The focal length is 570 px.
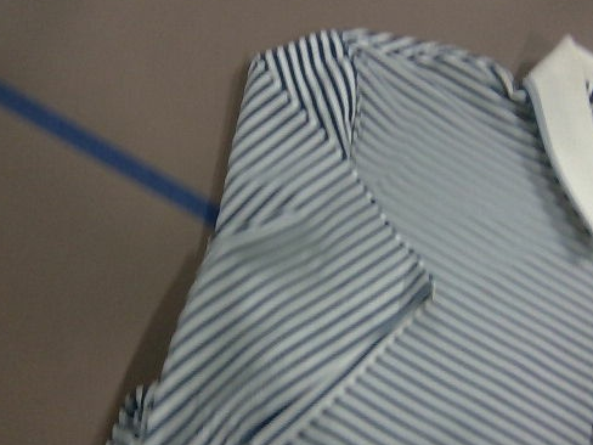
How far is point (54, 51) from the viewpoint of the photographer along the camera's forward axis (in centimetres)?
26.3

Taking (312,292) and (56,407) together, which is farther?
(312,292)

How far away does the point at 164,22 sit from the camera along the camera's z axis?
285mm

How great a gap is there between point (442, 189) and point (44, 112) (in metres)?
0.203

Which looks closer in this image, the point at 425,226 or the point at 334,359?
the point at 334,359

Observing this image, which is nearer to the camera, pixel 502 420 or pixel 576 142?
pixel 502 420

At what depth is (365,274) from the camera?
0.887 feet

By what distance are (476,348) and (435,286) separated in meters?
0.035

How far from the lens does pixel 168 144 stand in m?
0.268

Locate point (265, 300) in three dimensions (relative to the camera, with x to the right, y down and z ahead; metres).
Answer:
(-0.014, 0.035, 0.251)

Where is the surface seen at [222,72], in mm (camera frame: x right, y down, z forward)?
(-38, -77, 287)

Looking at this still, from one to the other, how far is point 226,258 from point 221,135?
6.4cm

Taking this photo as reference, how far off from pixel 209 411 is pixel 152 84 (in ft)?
0.511

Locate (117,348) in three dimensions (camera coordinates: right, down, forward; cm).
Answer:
(-7.6, 5.4, 23.7)

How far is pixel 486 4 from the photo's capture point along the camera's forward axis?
0.354 meters

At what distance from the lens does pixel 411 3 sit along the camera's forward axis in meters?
0.337

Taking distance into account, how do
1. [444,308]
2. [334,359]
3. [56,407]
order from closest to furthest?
[56,407] < [334,359] < [444,308]

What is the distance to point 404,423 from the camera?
0.258 metres

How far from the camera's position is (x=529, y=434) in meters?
0.276

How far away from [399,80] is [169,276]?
162 millimetres

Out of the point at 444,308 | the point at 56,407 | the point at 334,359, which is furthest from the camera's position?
the point at 444,308

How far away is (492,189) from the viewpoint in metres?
0.314

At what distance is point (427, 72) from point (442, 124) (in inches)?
1.35
